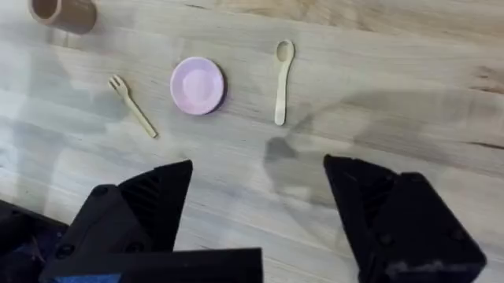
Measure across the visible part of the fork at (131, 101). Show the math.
Real size: about 11.6 cm
Edge pixels: (111, 76), (157, 134)
Size in pixels = sqrt((157 - 111)^2 + (134 - 76)^2) = 74 px
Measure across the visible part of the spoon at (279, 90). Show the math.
Real size: about 10.7 cm
Edge pixels: (275, 122), (287, 39)
Size in pixels = sqrt((287 - 275)^2 + (122 - 39)^2) = 84 px
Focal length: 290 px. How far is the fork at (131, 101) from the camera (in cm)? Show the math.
Distance from the camera = focal length * real size / size in pixels = 290 * 11.6 / 74 = 45.5 cm
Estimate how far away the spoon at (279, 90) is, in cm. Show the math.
Distance from the camera = focal length * real size / size in pixels = 290 * 10.7 / 84 = 36.9 cm
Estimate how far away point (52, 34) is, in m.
0.461
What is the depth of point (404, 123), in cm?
34.4
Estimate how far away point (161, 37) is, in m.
0.414
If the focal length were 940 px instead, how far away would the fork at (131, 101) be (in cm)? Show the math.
Distance from the camera = focal length * real size / size in pixels = 940 * 11.6 / 74 = 147.4 cm
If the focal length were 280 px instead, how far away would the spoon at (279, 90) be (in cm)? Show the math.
Distance from the camera = focal length * real size / size in pixels = 280 * 10.7 / 84 = 35.7 cm
